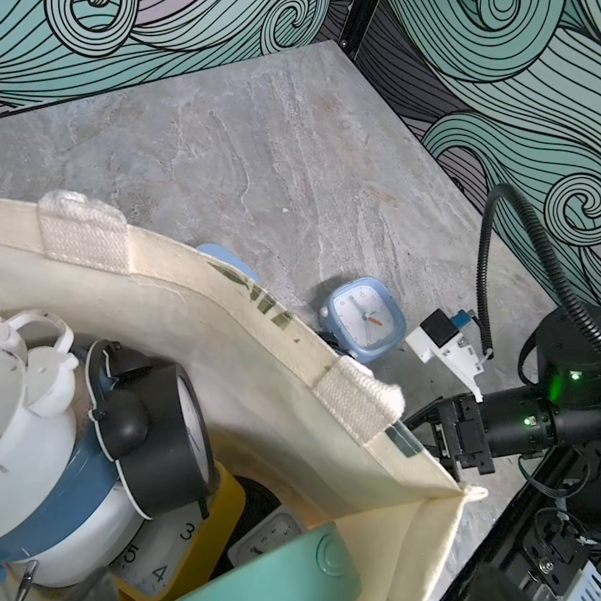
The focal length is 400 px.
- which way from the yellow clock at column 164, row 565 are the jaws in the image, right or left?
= right
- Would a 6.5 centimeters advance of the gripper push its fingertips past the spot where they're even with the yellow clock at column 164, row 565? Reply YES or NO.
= NO.
